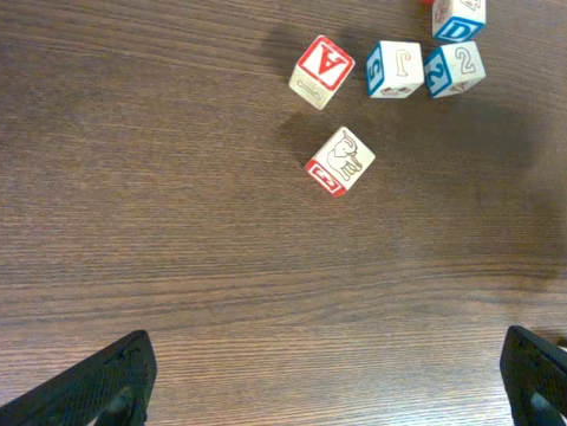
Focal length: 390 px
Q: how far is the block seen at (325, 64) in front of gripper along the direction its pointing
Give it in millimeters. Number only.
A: 196
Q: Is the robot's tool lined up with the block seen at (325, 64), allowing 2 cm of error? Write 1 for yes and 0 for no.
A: 0
